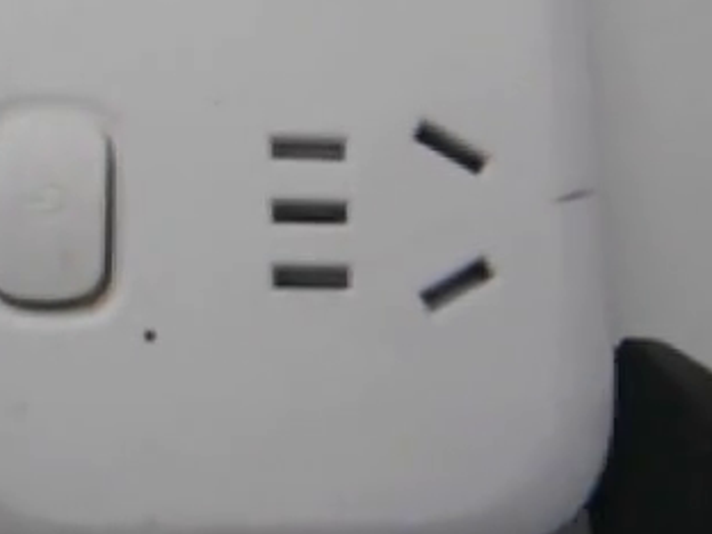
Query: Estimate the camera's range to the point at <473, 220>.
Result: 4.3 inches
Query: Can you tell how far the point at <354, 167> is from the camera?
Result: 4.2 inches
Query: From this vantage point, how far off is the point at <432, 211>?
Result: 4.2 inches
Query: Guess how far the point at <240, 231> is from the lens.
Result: 4.1 inches
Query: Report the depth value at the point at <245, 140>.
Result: 4.2 inches
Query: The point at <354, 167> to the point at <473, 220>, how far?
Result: 0.5 inches
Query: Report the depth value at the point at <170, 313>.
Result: 4.0 inches
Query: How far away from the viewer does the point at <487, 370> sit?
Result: 4.0 inches
